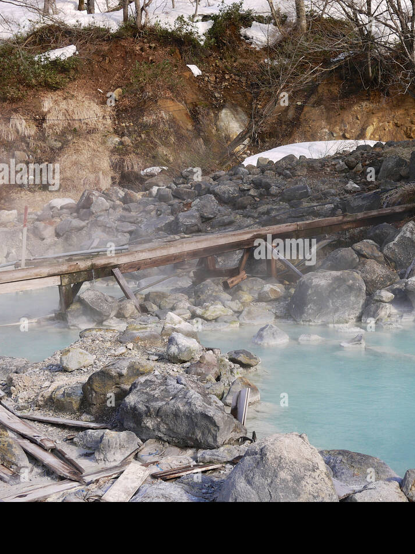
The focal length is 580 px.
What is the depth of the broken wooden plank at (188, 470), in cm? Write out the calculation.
Endpoints: (153, 477), (221, 462)
Actual size ≈ 34.0 cm
Apparent size = √((221 − 153)² + (477 − 462)²) = 70 px
Depth = focal length × actual size ÷ apparent size = 580 × 34.0 ÷ 70 = 281.7 cm
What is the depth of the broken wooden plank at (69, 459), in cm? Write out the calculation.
Endpoints: (54, 448), (82, 473)
Actual size ≈ 19.5 cm
Apparent size = √((82 − 54)² + (473 − 448)²) = 38 px
Depth = focal length × actual size ÷ apparent size = 580 × 19.5 ÷ 38 = 297.6 cm
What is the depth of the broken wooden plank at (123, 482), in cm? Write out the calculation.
Endpoints: (140, 464), (108, 501)
Actual size ≈ 22.8 cm
Apparent size = √((140 − 108)² + (501 − 464)²) = 49 px
Depth = focal length × actual size ÷ apparent size = 580 × 22.8 ÷ 49 = 269.9 cm
